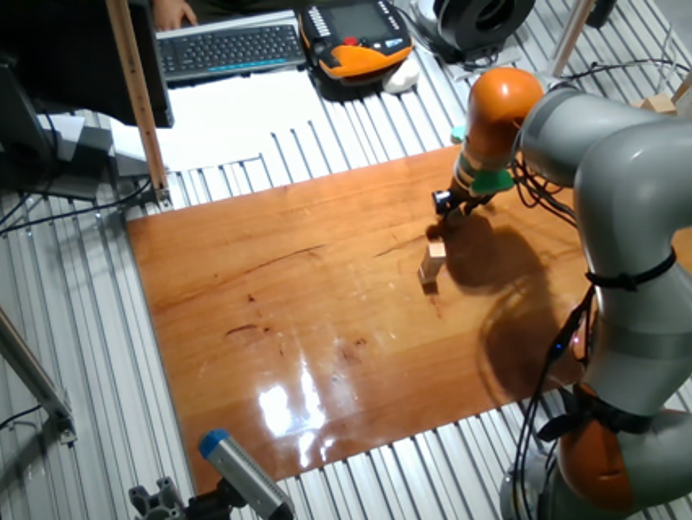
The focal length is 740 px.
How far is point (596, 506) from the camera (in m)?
0.98
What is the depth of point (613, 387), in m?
0.95
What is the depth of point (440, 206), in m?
1.50
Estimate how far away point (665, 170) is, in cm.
83.7
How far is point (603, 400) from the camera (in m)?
0.96
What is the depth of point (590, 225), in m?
0.89
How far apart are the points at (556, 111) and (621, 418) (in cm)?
42.6
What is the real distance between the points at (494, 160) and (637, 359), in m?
0.49
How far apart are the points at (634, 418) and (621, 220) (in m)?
0.26
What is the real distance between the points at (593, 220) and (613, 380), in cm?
21.6
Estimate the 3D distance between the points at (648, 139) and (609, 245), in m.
0.13
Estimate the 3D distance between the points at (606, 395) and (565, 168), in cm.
31.3
